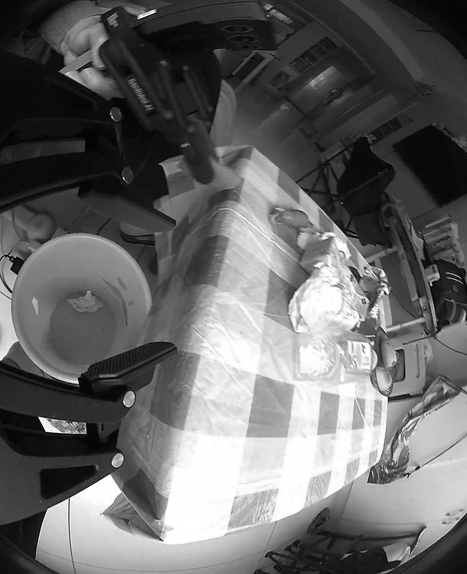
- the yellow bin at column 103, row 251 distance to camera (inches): 12.6
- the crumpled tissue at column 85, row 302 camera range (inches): 16.8
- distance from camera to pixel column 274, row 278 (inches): 9.0
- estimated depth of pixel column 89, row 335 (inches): 16.8
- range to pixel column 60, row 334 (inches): 15.3
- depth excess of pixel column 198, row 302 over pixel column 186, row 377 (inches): 1.2
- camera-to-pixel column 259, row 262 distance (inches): 8.7
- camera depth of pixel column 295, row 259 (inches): 10.6
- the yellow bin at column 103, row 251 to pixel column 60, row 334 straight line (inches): 9.8
